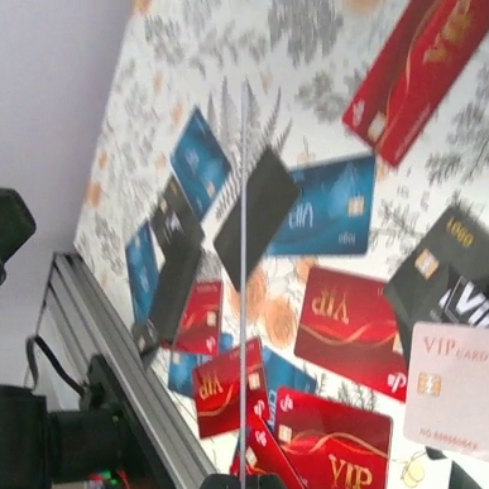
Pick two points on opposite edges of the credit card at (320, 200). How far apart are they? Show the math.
Physical size ~ 5.3 cm
Edges: (320, 164), (320, 255)
Size in the image = 255 - 164 = 91 px
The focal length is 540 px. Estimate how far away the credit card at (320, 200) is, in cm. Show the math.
Depth = focal length * physical size / size in the image = 540 * 5.3 / 91 = 31.5 cm
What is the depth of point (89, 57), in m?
0.598
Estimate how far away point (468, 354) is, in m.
0.226
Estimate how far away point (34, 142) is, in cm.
61.6
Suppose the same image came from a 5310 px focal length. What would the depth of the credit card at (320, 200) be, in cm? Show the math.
Depth = focal length * physical size / size in the image = 5310 * 5.3 / 91 = 309.3 cm
